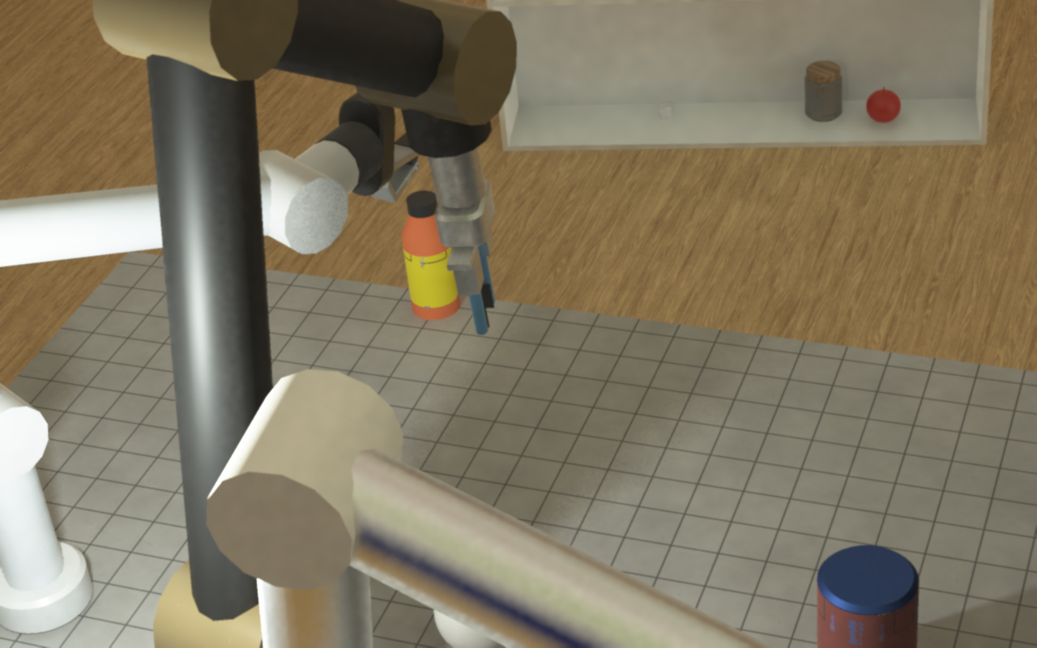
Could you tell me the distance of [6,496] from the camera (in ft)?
5.191

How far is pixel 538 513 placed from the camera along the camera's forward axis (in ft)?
5.624

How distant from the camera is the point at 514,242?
3414mm

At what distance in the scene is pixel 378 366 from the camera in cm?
191.2

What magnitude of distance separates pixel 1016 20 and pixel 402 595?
2632mm

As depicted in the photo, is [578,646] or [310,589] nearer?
[578,646]

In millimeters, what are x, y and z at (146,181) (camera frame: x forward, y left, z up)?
(3702, 694, 266)

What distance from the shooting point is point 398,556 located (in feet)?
3.727

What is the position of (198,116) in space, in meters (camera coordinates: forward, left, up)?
(1.255, 0.202, 0.131)

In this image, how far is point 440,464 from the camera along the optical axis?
1782mm

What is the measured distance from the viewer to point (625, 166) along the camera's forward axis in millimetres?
3587

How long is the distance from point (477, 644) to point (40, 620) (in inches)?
14.73

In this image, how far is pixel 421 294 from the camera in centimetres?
195.3

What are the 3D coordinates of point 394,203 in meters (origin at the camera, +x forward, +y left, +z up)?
(3.555, 0.222, 0.215)

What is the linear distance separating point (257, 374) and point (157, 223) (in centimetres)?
20.8

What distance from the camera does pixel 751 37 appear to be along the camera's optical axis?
3638 millimetres

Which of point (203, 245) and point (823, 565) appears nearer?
point (203, 245)

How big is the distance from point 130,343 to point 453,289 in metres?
0.329

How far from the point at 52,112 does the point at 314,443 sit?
116.81 inches

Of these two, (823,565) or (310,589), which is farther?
(823,565)

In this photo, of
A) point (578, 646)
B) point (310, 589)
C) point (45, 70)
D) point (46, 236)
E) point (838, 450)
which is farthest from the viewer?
point (45, 70)

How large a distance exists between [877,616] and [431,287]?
2.187ft

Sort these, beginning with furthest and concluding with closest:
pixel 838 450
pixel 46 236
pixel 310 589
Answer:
pixel 838 450
pixel 46 236
pixel 310 589
